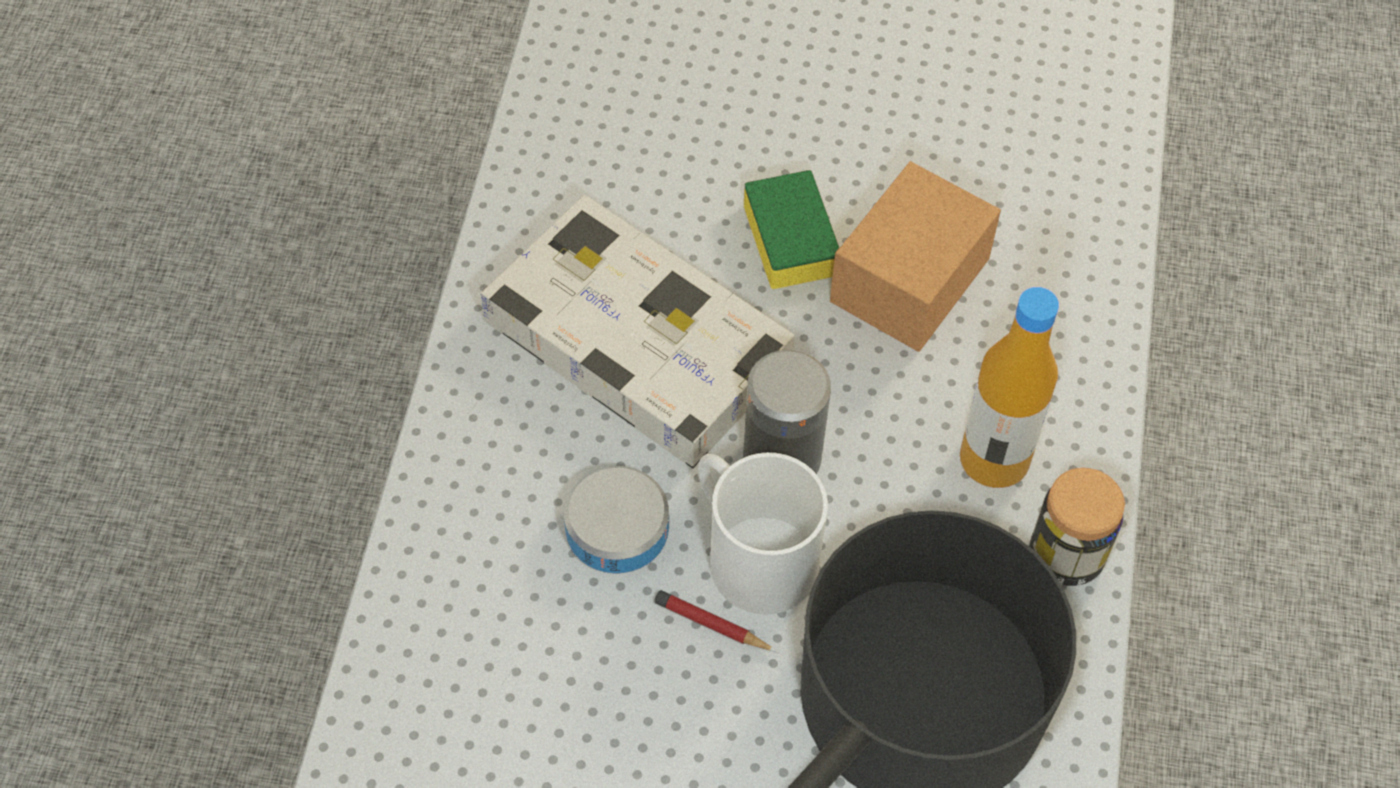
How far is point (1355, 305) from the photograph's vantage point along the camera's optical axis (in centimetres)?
263.5

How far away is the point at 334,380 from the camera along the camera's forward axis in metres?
2.554

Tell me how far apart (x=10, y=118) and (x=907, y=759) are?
6.124 ft

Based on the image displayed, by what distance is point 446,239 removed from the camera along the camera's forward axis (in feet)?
8.766

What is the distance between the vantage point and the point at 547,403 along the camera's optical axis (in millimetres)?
1688

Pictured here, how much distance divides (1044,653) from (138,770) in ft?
3.921

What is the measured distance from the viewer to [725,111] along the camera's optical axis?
1856 millimetres

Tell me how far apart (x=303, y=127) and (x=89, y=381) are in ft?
1.569

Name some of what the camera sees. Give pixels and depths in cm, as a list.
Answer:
- marker (710, 620): 157.2 cm
- bottle (1012, 395): 153.0 cm

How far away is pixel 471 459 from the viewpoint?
1658mm

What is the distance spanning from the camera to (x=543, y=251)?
171.5 centimetres

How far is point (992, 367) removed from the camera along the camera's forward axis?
1.533 meters

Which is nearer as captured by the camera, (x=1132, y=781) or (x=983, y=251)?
(x=983, y=251)

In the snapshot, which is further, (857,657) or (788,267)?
(788,267)

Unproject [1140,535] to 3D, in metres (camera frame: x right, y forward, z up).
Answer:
(0.545, 2.452, -0.175)

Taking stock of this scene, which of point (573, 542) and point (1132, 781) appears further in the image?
point (1132, 781)

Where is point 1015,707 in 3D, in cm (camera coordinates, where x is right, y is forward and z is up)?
(24.6, 154.5, -24.4)

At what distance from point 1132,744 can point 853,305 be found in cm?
84.5
